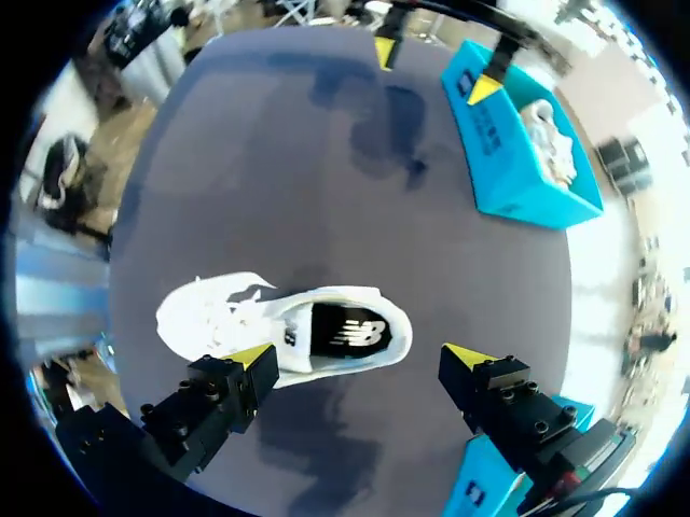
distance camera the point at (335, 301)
0.194 metres
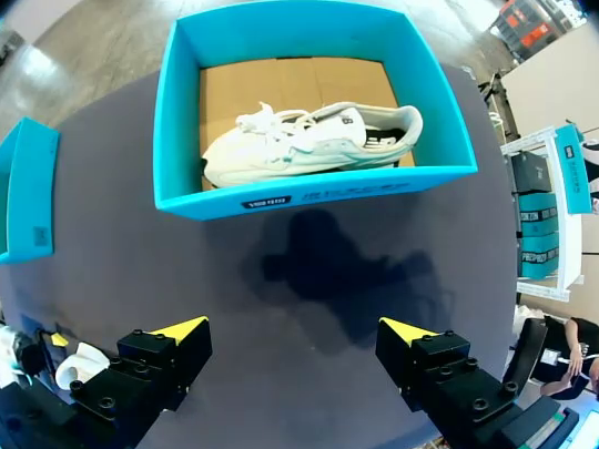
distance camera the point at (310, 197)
0.293 metres
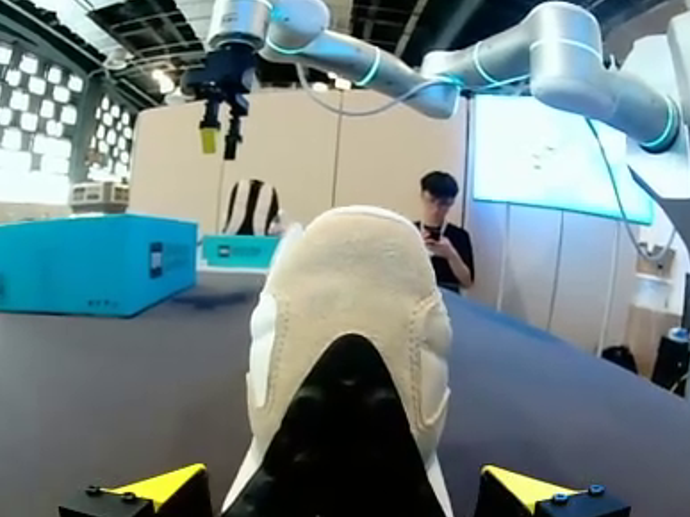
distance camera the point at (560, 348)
0.455 metres
